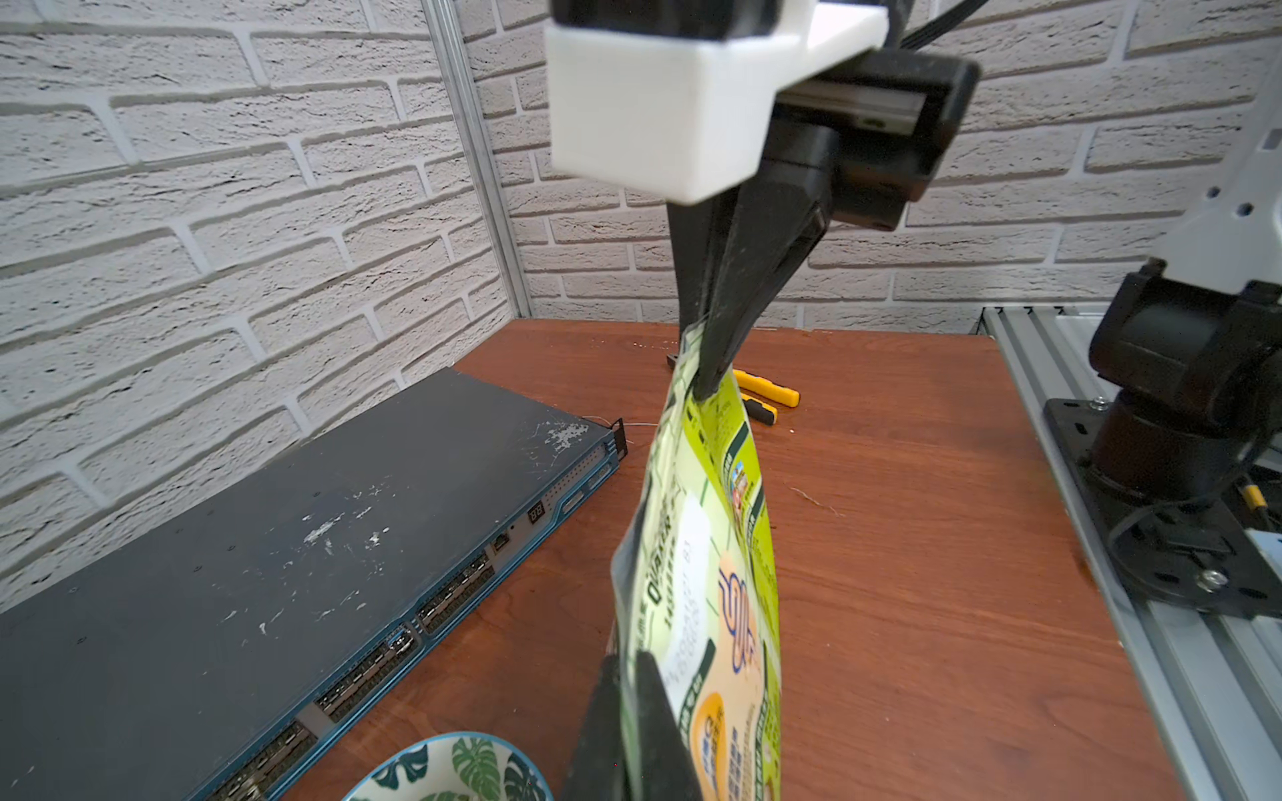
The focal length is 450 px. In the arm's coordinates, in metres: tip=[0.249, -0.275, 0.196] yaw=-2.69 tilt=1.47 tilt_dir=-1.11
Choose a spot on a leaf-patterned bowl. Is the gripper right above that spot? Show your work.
Leaf-patterned bowl: at (465, 765)
Spot straight below the gripper: (632, 667)
Offset right in the image ≈ -0.108 m
Offset up in the image ≈ 0.046 m (as if seen from straight overhead; perspective puts the point's pixel below the landing spot)
Image right, in the arm's axes = (cos(yaw), sin(yaw)) = (cos(-2.69), sin(-2.69)) = (-0.900, -0.436)
Image up, in the arm's axes = (-sin(yaw), cos(yaw)) = (0.436, -0.900)
Move = offset right × image right + offset up × image up = -0.108 × (-0.900, -0.436) + 0.046 × (0.436, -0.900) = (0.117, 0.006) m
New position = tip + move = (0.249, -0.275) + (0.117, 0.006) = (0.366, -0.269) m
Distance to move = √(0.117² + 0.006²) = 0.117 m
Lined up (within 0.02 m)? 0.117 ≥ 0.02, so no
